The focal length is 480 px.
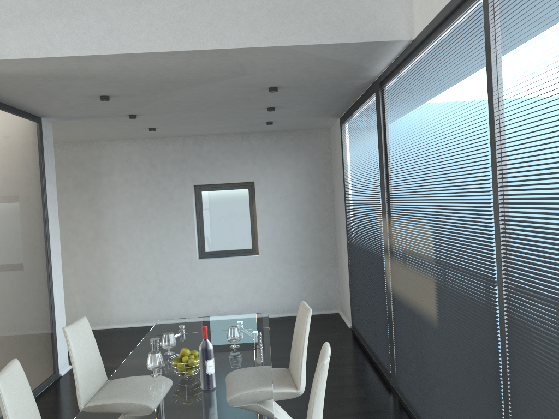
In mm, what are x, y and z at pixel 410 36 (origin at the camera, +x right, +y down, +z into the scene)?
(857, -1133, 3174)

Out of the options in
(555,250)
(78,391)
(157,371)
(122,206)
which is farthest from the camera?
(122,206)

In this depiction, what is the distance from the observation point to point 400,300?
12.6ft

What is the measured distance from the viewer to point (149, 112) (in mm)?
5048

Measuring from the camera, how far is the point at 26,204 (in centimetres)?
458

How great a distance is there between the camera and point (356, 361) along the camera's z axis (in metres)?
4.97

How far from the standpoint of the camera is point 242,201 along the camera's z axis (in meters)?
7.25

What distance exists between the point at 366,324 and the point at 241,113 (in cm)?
271

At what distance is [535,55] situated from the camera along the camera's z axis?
5.98 feet

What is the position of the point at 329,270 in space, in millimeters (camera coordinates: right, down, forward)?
(733, 893, 7106)

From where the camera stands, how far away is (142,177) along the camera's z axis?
6.98 meters

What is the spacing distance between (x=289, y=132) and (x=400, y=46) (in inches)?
150

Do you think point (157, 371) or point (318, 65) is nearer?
point (157, 371)

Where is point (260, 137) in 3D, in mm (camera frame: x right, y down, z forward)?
(-274, -1043, 7035)

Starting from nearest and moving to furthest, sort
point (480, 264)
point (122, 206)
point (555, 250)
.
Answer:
point (555, 250) < point (480, 264) < point (122, 206)

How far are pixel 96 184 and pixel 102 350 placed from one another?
7.82 ft

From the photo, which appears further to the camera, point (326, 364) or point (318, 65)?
point (318, 65)

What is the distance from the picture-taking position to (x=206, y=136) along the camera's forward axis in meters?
7.00

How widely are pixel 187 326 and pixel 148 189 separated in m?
3.55

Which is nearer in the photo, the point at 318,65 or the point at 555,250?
the point at 555,250

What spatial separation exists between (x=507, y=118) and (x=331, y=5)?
5.18 feet

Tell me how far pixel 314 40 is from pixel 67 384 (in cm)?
403

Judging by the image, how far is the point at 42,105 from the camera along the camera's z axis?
4427 mm
